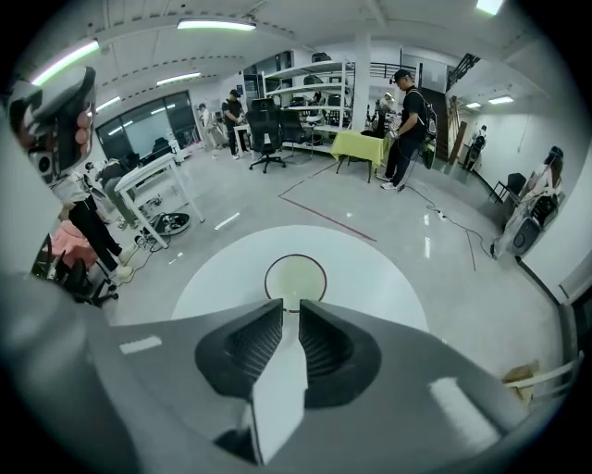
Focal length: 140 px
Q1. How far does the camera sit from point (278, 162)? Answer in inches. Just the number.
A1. 101.4

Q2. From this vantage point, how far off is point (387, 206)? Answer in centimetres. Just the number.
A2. 156.4

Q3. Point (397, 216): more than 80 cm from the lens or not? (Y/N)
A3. Y.

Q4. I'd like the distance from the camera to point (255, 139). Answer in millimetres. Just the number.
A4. 1960

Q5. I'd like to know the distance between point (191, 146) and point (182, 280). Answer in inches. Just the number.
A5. 241.5

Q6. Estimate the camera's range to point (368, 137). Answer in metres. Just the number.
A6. 1.542

